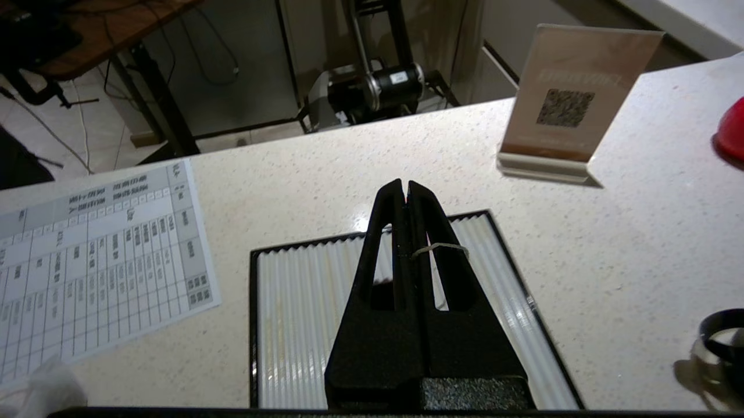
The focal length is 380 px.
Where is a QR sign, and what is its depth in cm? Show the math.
Pixel: (567, 102)
Edges: (542, 105), (586, 110)
Apparent size = √((586 - 542)² + (110 - 105)²) = 44 px
Real size ≈ 4.3 cm
Depth = focal length × real size / apparent size = 380 × 4.3 / 44 = 37.1 cm
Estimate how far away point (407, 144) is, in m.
0.462
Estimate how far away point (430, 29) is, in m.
1.681
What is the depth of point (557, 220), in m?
0.390
